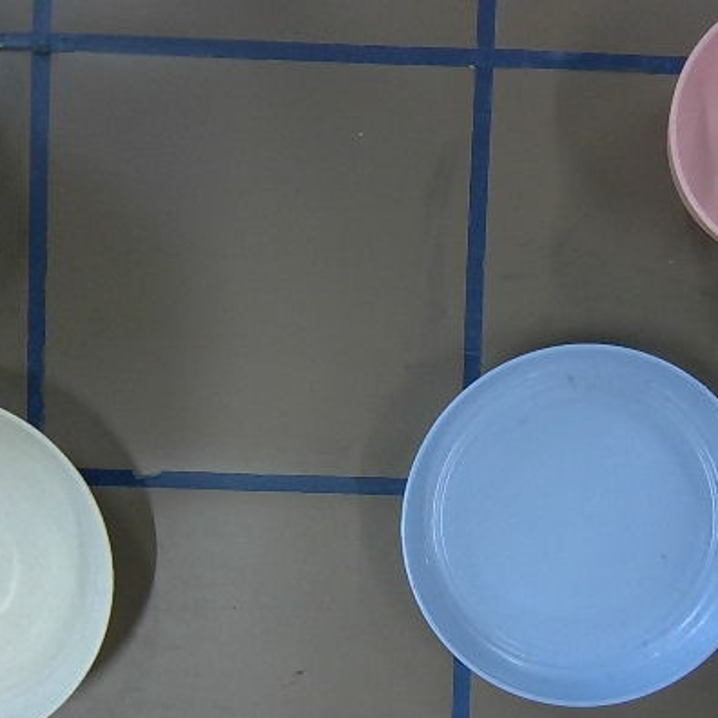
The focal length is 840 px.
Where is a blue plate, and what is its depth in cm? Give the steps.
Position in the image: (586, 494)
Edges: (583, 345), (583, 706)
Size in pixels = 706 − 345 = 361 px
Physical size ≈ 20.3 cm
Distance = focal length × physical size ÷ size in pixels = 840 × 20.3 ÷ 361 = 47.2 cm
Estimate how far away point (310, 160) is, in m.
0.468
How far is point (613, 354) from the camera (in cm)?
46.2
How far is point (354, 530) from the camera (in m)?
0.482
